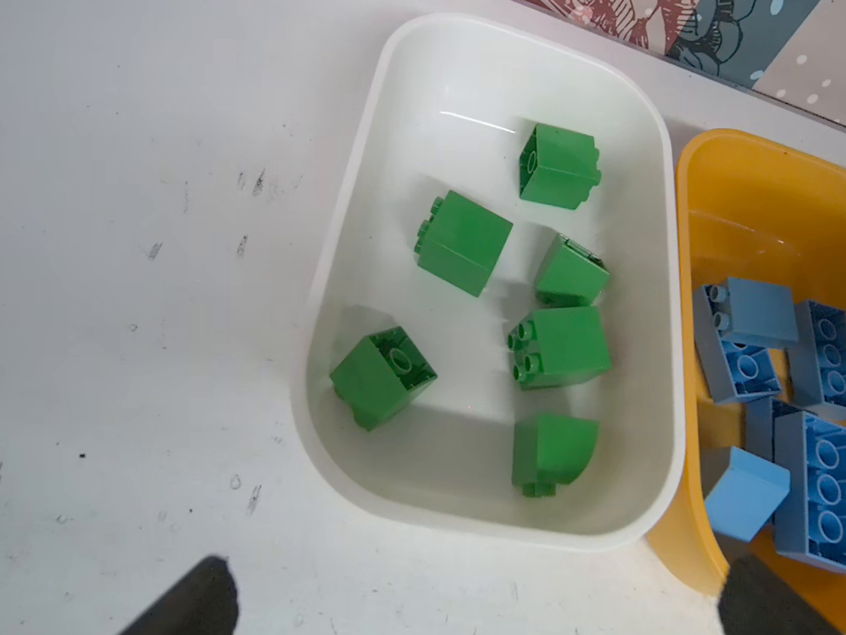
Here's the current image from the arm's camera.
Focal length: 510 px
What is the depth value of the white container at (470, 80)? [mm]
309
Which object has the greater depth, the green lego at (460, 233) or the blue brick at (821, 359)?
blue brick
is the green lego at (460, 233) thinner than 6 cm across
Yes
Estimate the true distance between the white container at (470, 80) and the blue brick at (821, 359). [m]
0.265
